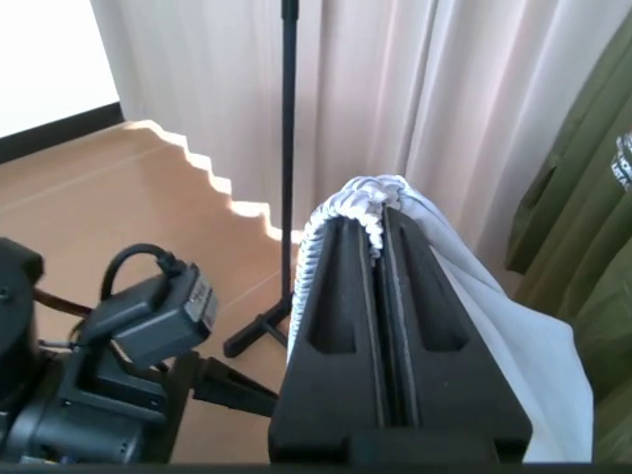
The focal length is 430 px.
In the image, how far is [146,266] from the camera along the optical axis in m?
1.336

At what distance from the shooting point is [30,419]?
237 mm

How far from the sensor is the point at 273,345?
1155 millimetres

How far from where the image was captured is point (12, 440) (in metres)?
0.234

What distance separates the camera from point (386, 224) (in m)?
0.107

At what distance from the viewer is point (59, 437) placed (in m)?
0.238
